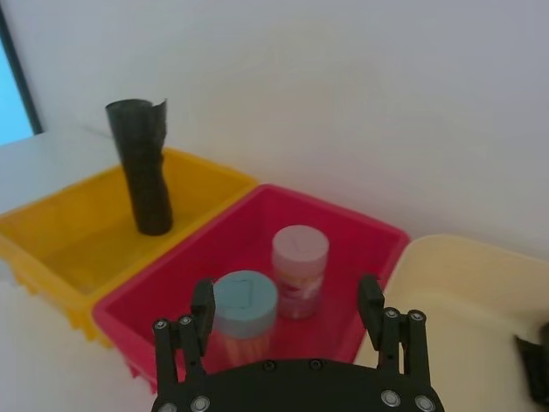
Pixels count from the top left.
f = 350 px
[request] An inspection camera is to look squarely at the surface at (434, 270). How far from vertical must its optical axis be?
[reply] 84°
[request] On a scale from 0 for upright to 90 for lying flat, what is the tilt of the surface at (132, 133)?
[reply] 0°
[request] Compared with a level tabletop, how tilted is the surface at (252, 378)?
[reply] 10°
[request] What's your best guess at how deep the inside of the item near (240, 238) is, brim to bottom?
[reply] 7.0 cm
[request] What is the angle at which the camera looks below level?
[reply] 34°
